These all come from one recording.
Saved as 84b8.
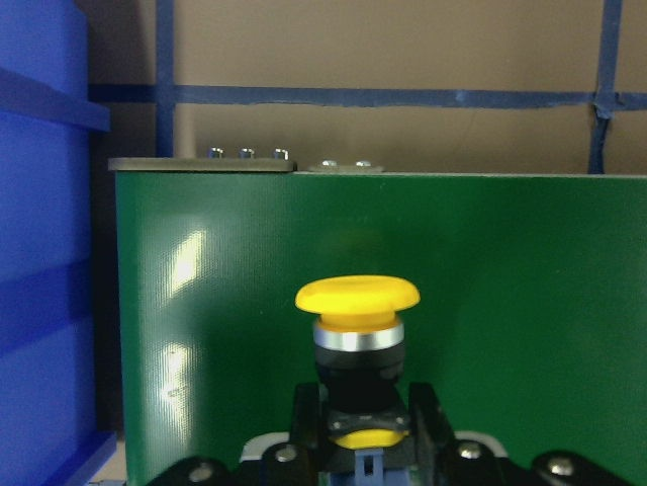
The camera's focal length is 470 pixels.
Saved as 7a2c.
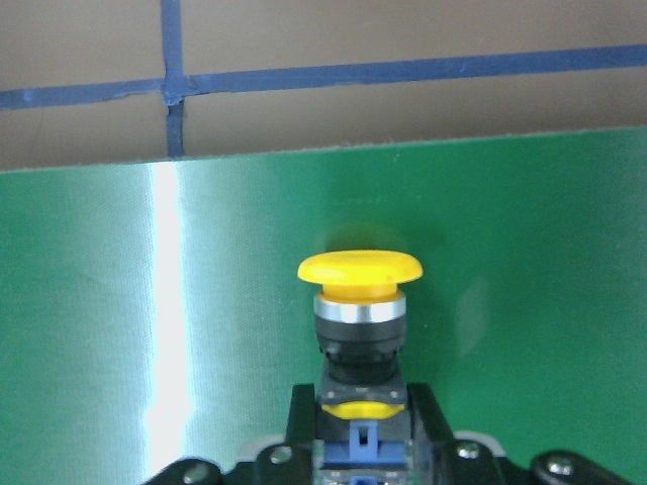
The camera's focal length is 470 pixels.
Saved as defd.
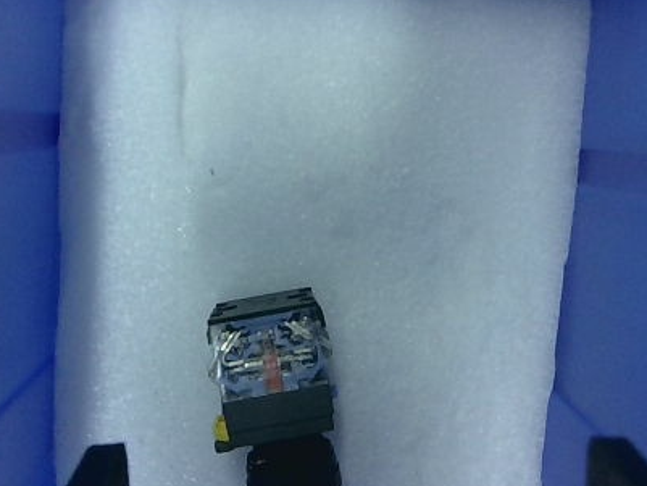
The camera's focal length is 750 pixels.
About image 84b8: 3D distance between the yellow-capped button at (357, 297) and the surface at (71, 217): 17.6 centimeters
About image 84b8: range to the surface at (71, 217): 24.0 centimeters
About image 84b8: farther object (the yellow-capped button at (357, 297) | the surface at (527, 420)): The surface at (527, 420)
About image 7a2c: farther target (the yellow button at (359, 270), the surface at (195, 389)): The surface at (195, 389)
